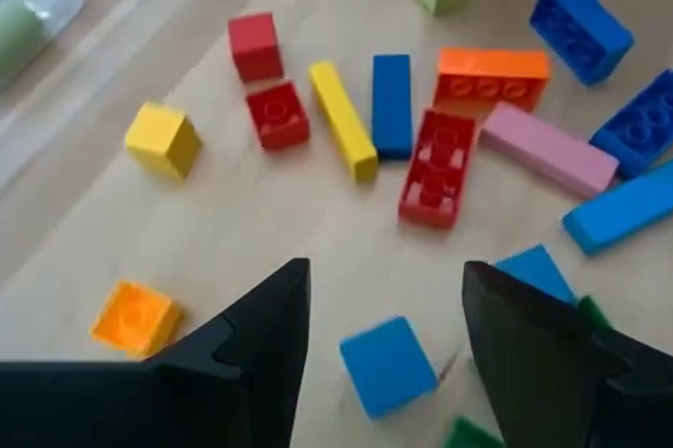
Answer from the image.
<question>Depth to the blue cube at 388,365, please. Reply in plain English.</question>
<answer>Estimated at 179 millimetres.</answer>
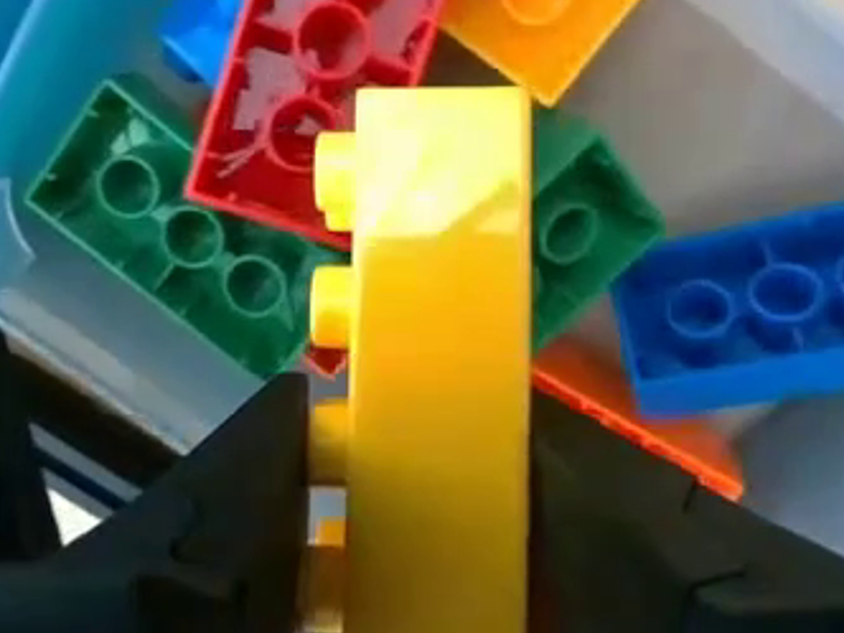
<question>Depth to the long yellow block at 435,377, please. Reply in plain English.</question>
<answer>Estimated at 85 millimetres.</answer>
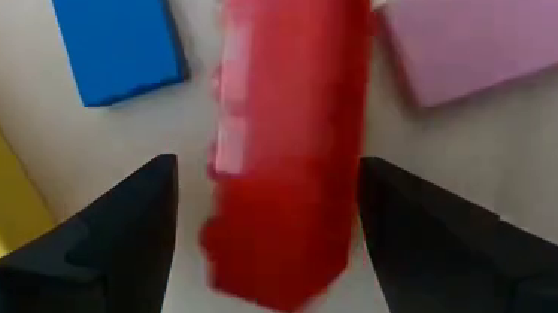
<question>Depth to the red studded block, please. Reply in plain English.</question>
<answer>Estimated at 91 millimetres.</answer>
